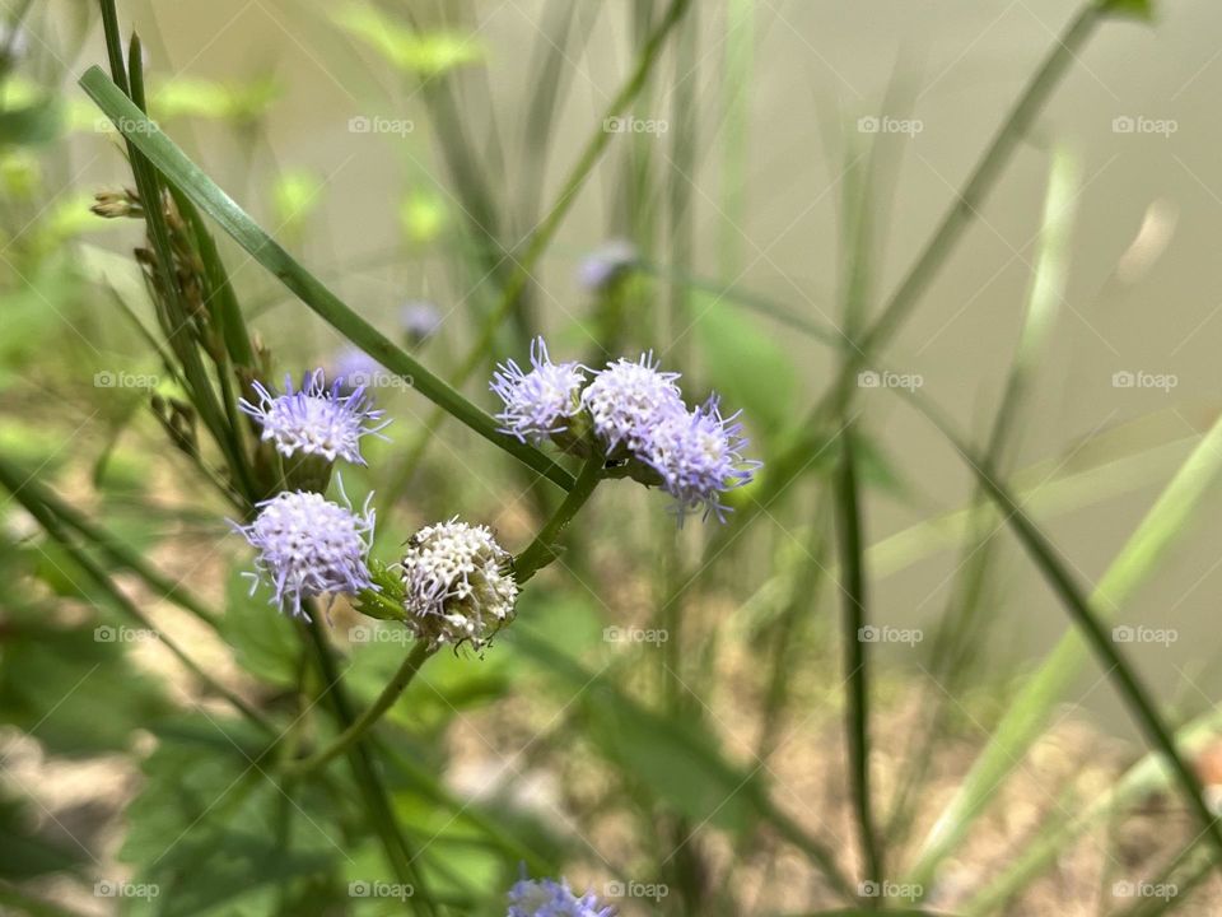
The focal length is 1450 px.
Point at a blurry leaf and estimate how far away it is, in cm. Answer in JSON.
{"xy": [654, 745], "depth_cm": 14.0}
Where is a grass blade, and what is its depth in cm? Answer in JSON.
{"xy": [298, 273], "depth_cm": 9.1}
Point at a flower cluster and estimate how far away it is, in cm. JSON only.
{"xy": [630, 424], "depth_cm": 9.2}
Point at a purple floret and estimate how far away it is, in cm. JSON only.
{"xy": [316, 418], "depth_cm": 9.5}
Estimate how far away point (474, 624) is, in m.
0.089
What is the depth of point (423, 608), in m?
0.089
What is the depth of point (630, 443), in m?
0.092
